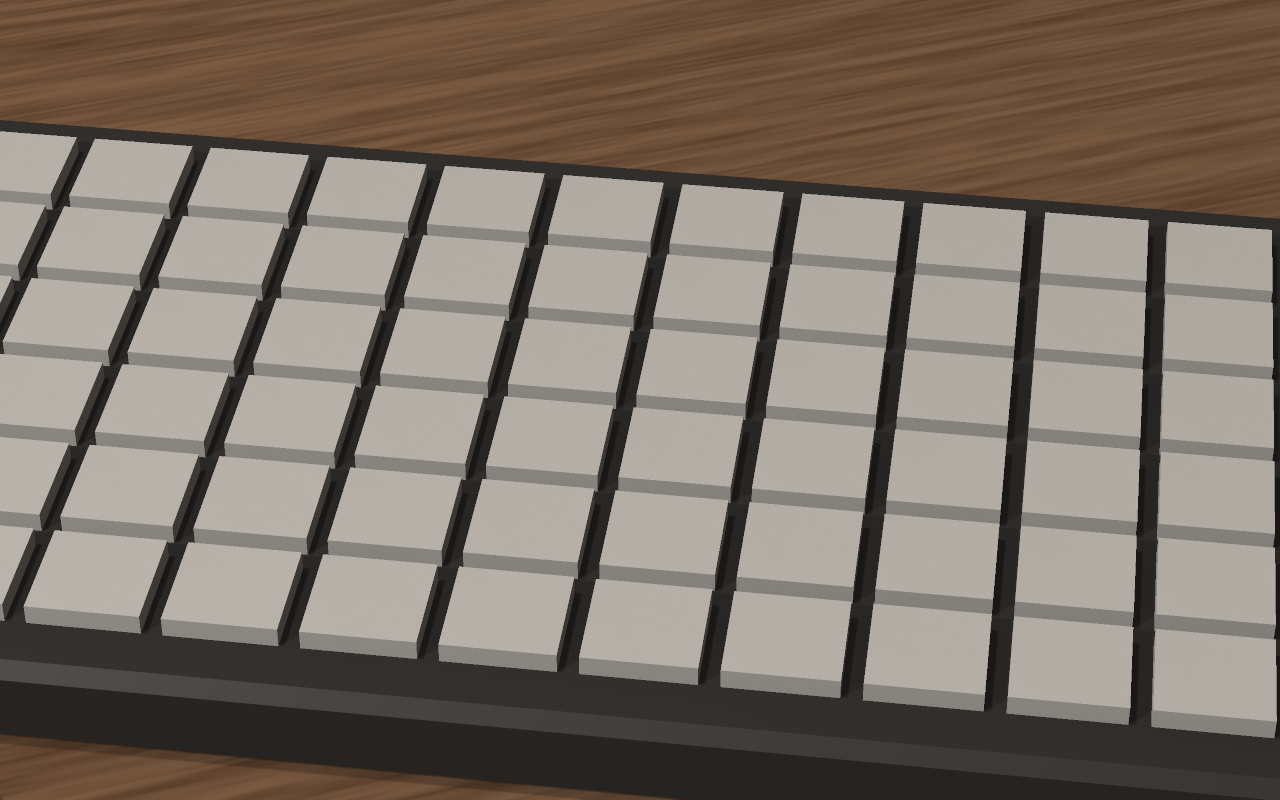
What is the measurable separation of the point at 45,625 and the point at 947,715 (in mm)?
123

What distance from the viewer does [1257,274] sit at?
536 mm

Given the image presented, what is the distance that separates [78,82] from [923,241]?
0.519 feet

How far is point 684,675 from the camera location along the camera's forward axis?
0.468m

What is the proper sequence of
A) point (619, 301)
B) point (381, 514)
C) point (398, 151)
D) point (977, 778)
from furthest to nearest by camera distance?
point (398, 151) > point (619, 301) > point (381, 514) > point (977, 778)

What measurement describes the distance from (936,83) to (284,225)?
12.5 cm

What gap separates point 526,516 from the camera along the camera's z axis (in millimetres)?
492

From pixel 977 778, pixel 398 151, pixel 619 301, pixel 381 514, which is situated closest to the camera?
pixel 977 778

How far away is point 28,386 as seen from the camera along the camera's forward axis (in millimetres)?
515

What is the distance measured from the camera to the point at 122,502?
49.4cm

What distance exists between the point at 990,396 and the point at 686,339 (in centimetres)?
4.6

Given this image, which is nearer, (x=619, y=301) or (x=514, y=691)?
(x=514, y=691)

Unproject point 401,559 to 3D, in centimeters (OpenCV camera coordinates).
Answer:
(-3.3, 2.2, 48.8)

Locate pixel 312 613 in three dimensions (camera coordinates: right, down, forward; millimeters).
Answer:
(-44, 29, 476)

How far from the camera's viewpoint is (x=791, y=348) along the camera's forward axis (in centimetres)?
52.2

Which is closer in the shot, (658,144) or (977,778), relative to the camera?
(977,778)

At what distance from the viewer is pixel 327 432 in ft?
1.661

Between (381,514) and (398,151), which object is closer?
(381,514)

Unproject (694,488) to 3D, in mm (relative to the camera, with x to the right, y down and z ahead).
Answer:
(8, 13, 498)

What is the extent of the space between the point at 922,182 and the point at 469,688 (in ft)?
0.509

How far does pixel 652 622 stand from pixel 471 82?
16.2cm

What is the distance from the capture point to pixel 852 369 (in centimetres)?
51.8

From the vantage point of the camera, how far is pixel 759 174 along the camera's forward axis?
58.7 cm
